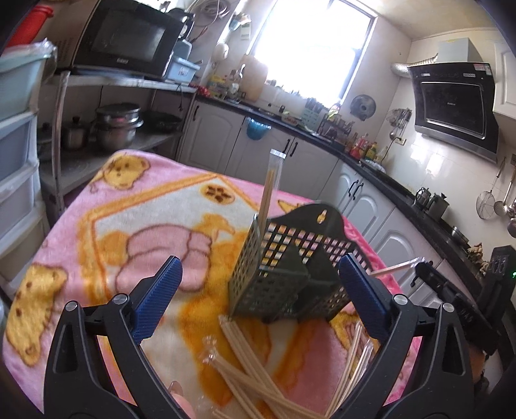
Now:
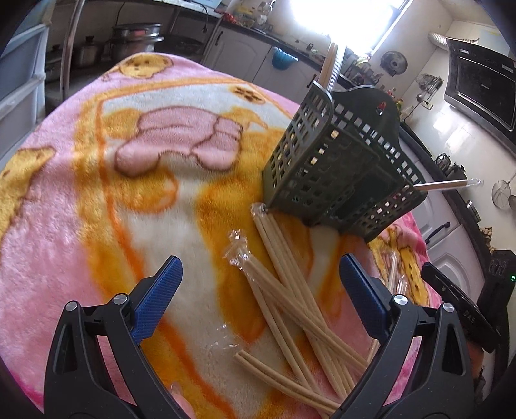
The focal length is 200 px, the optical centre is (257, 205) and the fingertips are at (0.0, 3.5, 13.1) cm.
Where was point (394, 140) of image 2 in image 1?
[341, 236]
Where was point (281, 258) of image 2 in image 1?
[242, 353]
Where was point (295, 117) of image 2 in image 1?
[248, 237]
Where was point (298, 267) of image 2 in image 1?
[257, 359]
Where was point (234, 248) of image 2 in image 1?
[206, 350]
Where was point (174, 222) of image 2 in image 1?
[165, 334]
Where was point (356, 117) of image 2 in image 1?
[299, 230]
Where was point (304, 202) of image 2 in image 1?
[260, 309]
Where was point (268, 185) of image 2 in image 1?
[232, 296]
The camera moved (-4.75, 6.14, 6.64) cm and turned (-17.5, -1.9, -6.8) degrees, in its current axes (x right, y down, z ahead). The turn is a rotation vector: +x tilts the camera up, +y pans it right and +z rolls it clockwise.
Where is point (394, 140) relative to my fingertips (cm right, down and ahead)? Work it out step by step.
Same point in image 1: (341, 236)
Lens distortion: too large to triangulate
Depth by eye: about 20.5 cm
Right of the camera: about 18.0 cm
Down from the camera: about -8.5 cm
From the fingertips = (right, down, depth) - fingertips = (18.0, -8.5, 20.5) - (0.0, 3.5, 13.1) = (18.0, -12.0, 7.4) cm
Is that point where the fingertips would close? no
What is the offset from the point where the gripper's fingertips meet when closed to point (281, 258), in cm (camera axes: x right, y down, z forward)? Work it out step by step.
Same point in image 1: (242, 353)
Lens distortion: too large to triangulate
Depth by eye: about 16.3 cm
Right of the camera = (x - centre x) * depth / focal length = (281 - 257) * 16.3 / 200 = 2.0 cm
Down from the camera = (y - centre y) * depth / focal length = (258 - 205) * 16.3 / 200 = 4.3 cm
From the fingertips = (right, down, depth) - fingertips = (2.0, 4.3, 16.3) - (0.0, 3.5, 13.1) = (2.0, 0.8, 3.2) cm
Is that point where the fingertips would close? no
